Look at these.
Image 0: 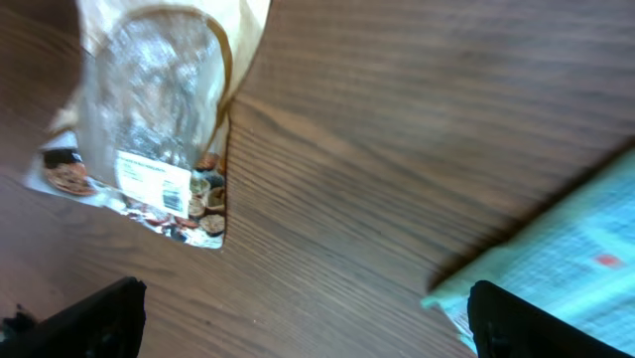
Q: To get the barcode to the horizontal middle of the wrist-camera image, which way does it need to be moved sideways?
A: Right.
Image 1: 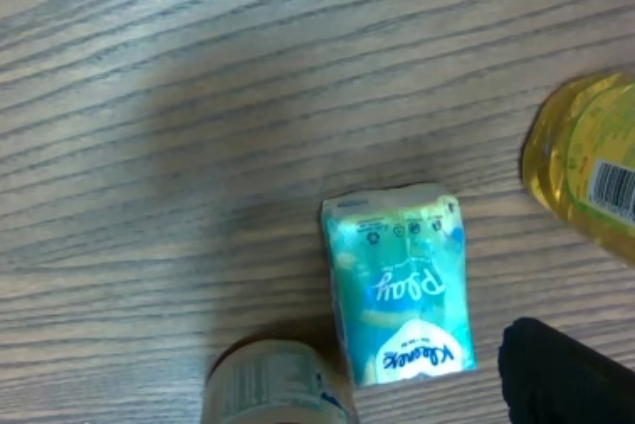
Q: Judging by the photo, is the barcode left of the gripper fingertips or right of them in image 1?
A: Right.
